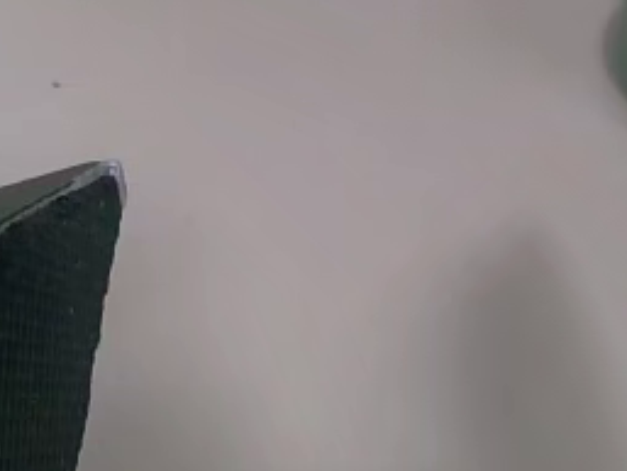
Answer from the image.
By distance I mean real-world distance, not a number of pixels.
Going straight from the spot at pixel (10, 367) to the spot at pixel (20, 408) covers 0.4 centimetres.
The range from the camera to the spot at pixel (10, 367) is 7.7 centimetres.
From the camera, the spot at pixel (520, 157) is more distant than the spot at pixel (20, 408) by 8.8 centimetres.
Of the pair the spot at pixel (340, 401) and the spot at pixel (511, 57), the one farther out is the spot at pixel (511, 57).
